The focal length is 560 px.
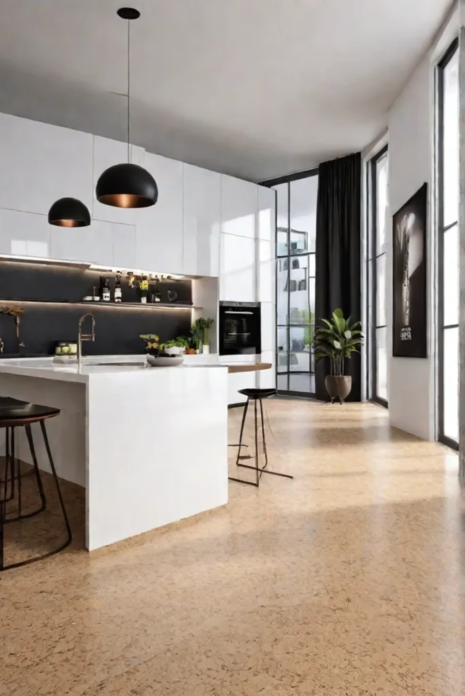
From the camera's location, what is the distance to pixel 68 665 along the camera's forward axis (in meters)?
1.71

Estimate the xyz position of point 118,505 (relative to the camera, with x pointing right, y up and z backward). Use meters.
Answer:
(-0.56, -0.78, -2.76)

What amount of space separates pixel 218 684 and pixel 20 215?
490 centimetres

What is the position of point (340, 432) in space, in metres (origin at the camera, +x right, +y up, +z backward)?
(1.09, -0.86, -5.70)

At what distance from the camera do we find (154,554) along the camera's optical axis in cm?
259

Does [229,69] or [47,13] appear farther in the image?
[229,69]

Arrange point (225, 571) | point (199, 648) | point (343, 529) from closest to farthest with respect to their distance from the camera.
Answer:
point (199, 648)
point (225, 571)
point (343, 529)

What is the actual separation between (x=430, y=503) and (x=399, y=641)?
1.65m

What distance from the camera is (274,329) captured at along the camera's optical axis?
8.41 m

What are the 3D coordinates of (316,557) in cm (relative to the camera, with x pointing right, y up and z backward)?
(38, -95, -256)

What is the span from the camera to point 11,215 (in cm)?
541

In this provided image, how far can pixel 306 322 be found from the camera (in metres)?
8.55

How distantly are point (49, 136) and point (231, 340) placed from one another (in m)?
3.46

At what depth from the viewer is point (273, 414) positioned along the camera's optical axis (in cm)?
700

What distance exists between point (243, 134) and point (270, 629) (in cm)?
618

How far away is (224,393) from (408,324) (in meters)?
2.89

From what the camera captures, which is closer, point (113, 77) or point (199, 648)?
point (199, 648)

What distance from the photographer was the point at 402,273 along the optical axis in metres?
5.78

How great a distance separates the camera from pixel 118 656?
1.76 metres

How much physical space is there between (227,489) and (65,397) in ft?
4.16

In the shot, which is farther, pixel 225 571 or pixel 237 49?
pixel 237 49

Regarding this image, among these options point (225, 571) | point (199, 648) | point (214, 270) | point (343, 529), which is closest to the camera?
point (199, 648)

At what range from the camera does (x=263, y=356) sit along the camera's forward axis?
27.0 ft
